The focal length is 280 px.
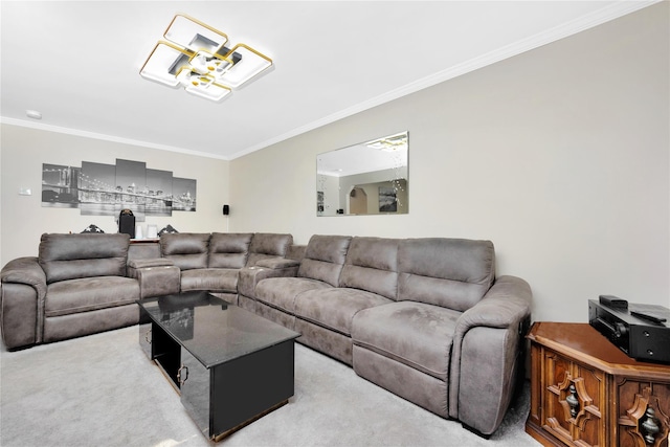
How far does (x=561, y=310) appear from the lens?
2.02m

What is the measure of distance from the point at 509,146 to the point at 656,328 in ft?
5.04

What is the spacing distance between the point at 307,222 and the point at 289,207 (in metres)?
0.51

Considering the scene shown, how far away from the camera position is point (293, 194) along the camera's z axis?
437 centimetres

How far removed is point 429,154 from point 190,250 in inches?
147

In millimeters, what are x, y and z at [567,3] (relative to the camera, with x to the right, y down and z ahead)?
(1509, -1425, 1815)

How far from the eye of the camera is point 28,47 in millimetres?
2291

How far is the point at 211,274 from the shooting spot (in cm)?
375

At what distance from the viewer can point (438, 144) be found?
2.71 m

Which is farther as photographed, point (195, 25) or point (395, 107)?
point (395, 107)

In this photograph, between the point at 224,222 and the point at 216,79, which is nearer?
the point at 216,79

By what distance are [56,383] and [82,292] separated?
1152mm

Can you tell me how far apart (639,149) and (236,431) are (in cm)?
292

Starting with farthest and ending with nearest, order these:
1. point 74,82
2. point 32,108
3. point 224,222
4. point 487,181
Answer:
point 224,222
point 32,108
point 74,82
point 487,181

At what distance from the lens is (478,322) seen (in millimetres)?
1443

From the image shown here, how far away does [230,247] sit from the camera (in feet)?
14.8

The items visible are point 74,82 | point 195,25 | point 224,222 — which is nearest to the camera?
point 195,25

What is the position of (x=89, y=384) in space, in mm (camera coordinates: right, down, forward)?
(-1691, 1110, 1930)

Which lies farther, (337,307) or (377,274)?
(377,274)

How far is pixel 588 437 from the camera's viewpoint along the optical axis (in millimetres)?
1262

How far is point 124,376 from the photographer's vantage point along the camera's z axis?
6.69 feet

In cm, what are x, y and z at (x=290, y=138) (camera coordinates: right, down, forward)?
(-71, -134, 444)

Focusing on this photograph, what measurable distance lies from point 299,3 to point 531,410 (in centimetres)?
278
